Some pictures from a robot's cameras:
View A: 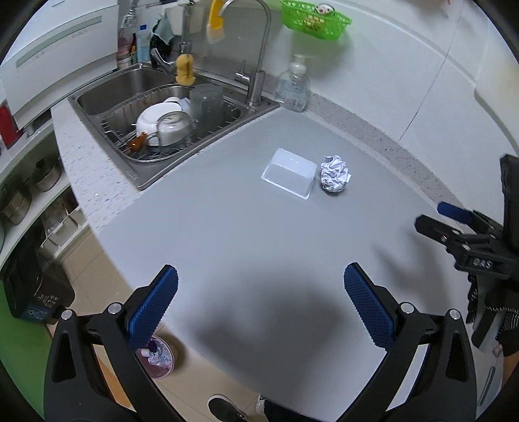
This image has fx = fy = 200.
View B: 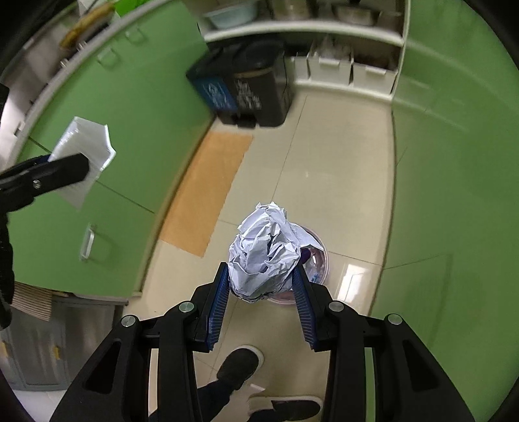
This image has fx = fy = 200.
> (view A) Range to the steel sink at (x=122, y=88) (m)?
0.606
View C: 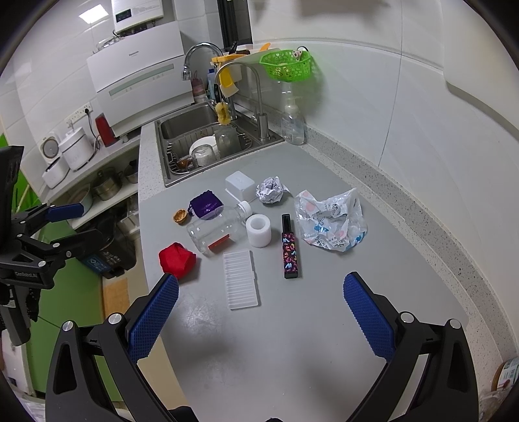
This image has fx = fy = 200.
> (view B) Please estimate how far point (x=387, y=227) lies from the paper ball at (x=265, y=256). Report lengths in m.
0.690
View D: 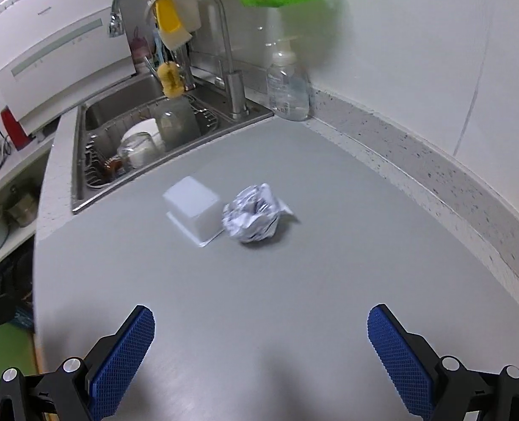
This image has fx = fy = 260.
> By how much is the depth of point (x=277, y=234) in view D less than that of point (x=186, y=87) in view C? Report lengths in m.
0.630
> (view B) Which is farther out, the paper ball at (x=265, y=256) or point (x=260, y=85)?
point (x=260, y=85)
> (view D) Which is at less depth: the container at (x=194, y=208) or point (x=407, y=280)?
point (x=407, y=280)
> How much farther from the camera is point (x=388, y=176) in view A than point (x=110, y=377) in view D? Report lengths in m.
0.327
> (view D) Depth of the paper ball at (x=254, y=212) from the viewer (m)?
0.248
